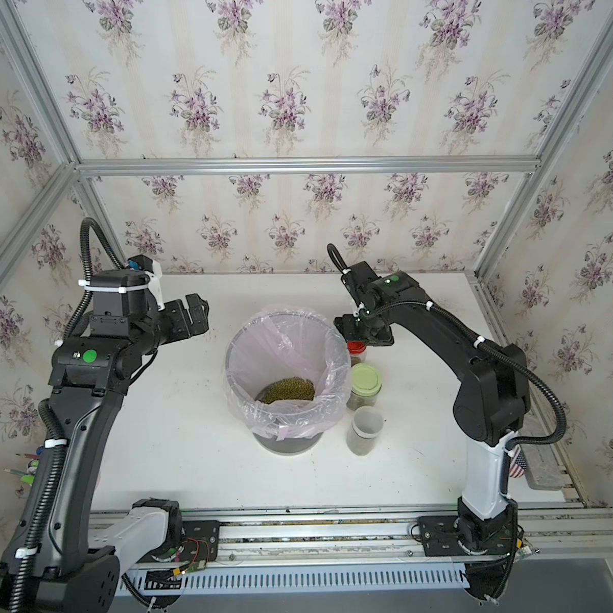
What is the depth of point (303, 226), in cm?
114.7
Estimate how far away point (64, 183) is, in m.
0.878
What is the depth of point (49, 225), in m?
0.888
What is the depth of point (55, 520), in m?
0.369
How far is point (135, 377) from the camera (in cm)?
55.3
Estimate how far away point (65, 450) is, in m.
0.391
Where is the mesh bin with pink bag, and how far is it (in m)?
(287, 377), 0.952 m
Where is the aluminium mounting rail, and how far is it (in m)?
(276, 536), 0.763 m
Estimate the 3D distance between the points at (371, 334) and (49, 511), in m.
0.599
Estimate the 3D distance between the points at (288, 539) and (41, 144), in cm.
102.1
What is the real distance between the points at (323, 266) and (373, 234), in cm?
19.6
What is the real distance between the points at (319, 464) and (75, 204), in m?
0.909
